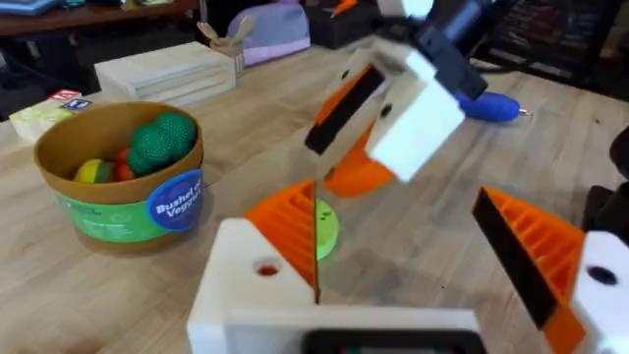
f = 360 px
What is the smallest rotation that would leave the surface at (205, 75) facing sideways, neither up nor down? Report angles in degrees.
about 22 degrees
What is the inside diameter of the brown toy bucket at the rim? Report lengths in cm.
about 13 cm
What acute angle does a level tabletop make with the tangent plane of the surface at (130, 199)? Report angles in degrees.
about 86 degrees
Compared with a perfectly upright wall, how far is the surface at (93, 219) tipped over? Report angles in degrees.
about 5 degrees
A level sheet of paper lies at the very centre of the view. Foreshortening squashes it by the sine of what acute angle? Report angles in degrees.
about 38 degrees
